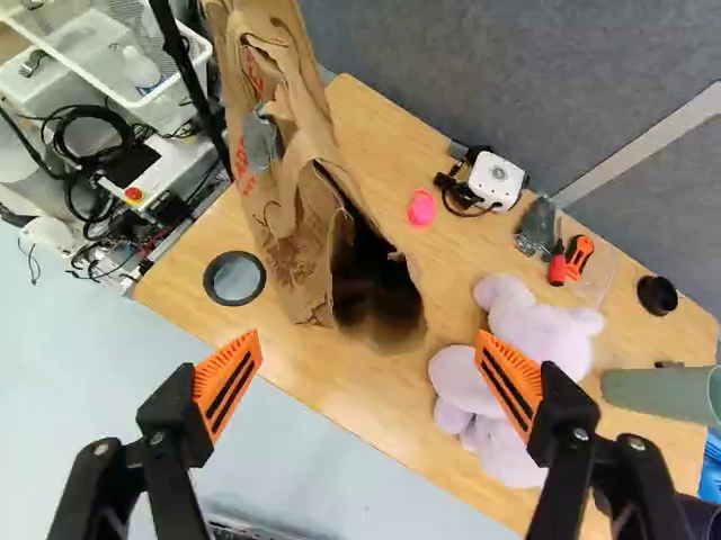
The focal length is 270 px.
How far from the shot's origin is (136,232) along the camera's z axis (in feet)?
2.29

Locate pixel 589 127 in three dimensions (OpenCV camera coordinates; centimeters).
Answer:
(39.4, -27.5, 47.1)

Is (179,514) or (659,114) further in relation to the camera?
(659,114)

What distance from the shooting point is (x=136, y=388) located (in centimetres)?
92.9

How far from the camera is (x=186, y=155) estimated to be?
0.68 metres

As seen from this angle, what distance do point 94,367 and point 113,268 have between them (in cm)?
52.0

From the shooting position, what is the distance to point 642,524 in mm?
75

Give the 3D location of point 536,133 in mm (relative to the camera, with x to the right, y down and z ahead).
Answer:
(329, -292, 525)

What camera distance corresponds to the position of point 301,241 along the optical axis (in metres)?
0.33

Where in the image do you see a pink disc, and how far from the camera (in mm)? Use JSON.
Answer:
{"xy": [423, 207], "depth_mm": 500}

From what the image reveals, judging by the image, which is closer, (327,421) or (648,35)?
(648,35)

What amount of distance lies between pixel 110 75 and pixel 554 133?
0.93 metres

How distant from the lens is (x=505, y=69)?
466mm

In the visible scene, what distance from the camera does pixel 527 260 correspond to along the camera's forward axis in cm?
54.3

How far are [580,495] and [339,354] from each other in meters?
0.38

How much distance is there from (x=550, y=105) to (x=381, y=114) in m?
0.32

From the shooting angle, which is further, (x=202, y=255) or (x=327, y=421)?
(x=327, y=421)

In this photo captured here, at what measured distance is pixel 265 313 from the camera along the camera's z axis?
0.43m
